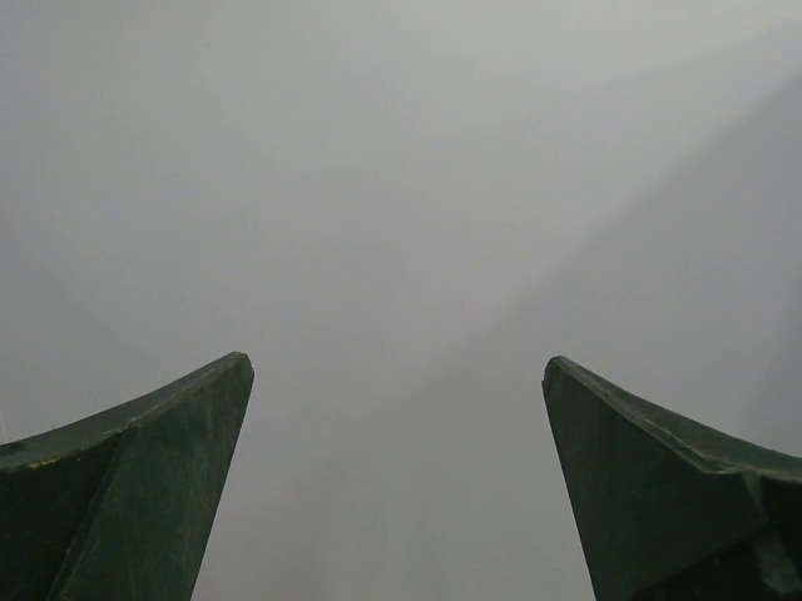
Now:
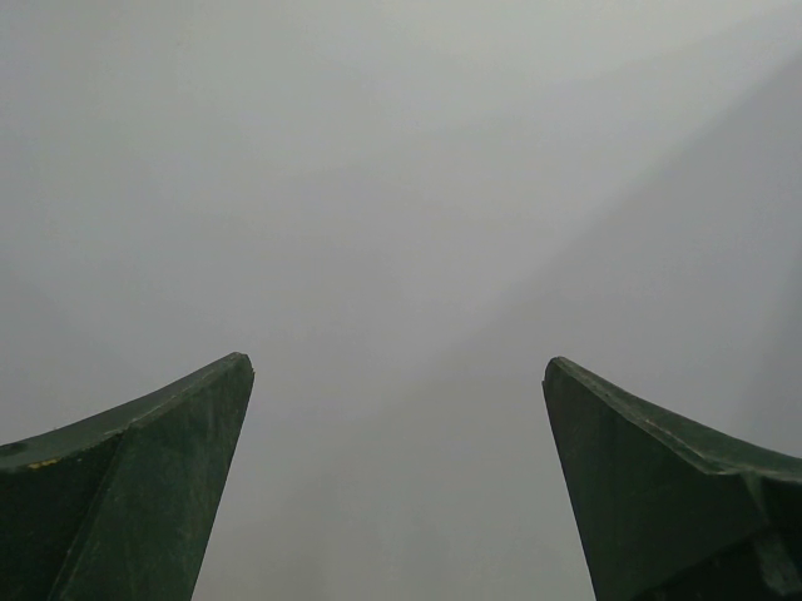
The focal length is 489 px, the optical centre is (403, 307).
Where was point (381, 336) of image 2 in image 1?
[391, 327]
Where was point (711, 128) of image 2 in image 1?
[719, 135]
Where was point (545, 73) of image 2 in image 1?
[558, 77]
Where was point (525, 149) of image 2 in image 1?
[536, 150]
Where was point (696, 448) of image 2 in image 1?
on the gripper
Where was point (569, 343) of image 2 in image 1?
[575, 345]
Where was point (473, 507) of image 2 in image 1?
[476, 499]
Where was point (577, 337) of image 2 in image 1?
[582, 335]
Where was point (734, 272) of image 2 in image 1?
[740, 277]
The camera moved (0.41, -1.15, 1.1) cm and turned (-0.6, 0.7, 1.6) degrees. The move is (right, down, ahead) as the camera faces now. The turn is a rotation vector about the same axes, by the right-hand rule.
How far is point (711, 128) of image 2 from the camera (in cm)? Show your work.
Same point in image 1: (719, 135)
Lens distortion: small
Without the rotation = (719, 135) rotated by (0.6, -0.7, -1.6) degrees = (707, 122)
Disparity in y = 122 − 128 = -6 px, too small to triangulate
Depth ≈ 53.5 cm
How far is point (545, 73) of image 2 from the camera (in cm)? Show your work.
Same point in image 1: (558, 77)
Lens distortion: small
Without the rotation = (558, 77) rotated by (0.6, -0.7, -1.6) degrees = (546, 67)
Disparity in y = 67 − 73 = -6 px, too small to triangulate
Depth ≈ 48.6 cm
